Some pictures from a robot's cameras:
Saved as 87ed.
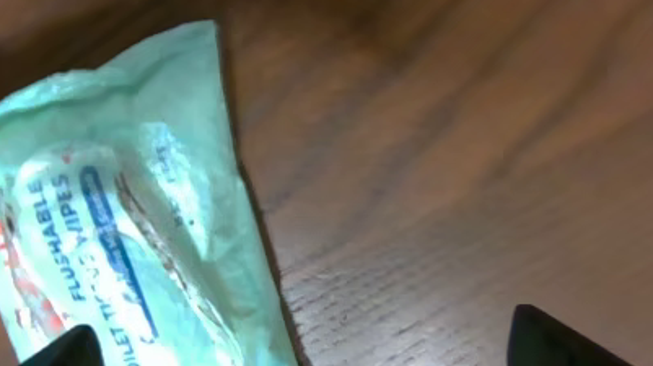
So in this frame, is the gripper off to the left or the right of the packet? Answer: right
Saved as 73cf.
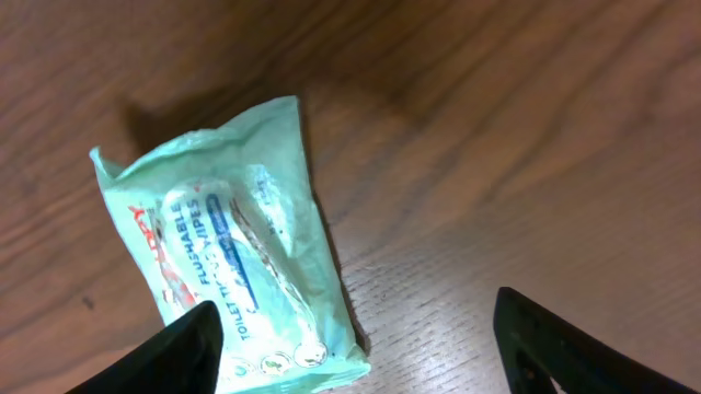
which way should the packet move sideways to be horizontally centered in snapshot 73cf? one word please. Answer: right
